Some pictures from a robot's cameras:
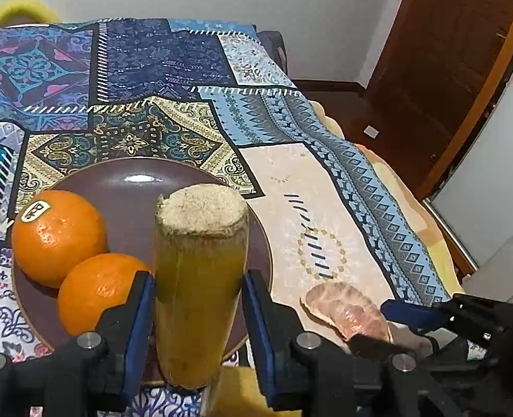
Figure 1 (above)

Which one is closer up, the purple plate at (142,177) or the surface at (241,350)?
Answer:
surface at (241,350)
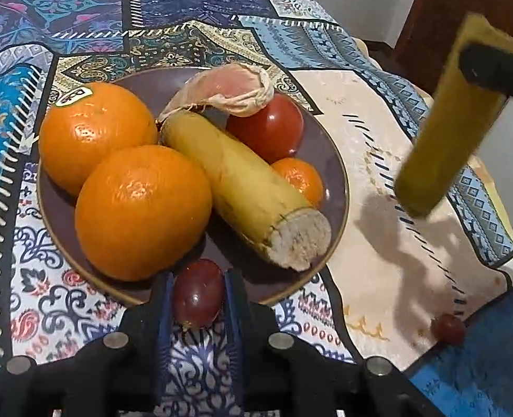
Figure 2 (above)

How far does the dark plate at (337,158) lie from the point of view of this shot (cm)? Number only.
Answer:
21.8
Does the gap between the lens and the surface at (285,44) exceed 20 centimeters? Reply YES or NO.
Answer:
YES
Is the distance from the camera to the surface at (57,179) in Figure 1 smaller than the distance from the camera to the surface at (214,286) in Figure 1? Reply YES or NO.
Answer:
NO
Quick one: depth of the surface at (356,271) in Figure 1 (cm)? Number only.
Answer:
29.7
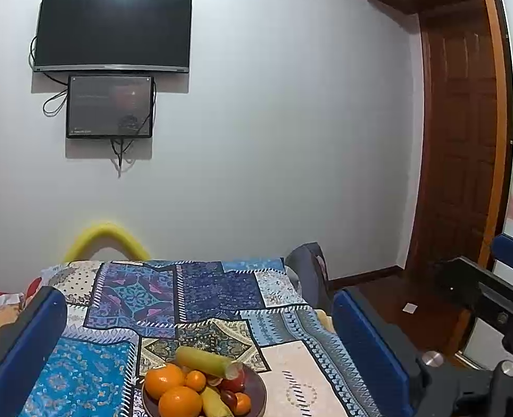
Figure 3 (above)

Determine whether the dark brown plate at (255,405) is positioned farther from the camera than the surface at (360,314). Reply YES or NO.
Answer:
YES
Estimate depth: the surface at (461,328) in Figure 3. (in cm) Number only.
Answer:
121.8
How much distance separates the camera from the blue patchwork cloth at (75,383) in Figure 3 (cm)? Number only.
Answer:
40.1
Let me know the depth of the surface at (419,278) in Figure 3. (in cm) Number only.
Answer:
218.9
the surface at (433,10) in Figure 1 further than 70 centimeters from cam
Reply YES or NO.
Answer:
YES
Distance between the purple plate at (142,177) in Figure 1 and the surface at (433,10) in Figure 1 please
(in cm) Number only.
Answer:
206.8
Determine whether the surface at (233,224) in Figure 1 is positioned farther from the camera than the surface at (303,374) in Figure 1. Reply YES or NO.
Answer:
YES
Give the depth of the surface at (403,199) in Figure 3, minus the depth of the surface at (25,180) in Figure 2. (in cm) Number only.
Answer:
212.3
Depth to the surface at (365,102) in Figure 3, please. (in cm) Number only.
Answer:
193.8
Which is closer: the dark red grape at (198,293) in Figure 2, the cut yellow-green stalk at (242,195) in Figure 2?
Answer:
dark red grape
